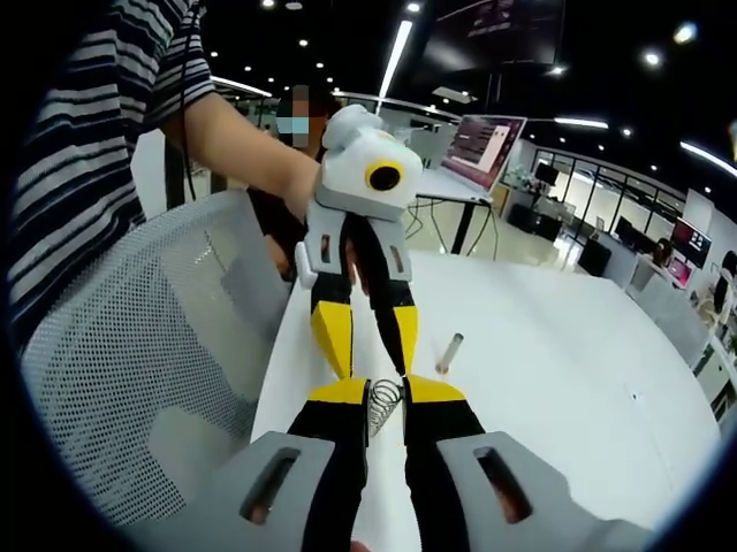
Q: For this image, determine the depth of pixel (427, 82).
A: 3.65 m
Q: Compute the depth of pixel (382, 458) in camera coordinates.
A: 0.17 m
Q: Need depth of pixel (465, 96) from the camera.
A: 3.64 m
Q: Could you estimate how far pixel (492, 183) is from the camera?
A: 0.54 m
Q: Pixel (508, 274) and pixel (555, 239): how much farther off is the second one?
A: 3.30 m
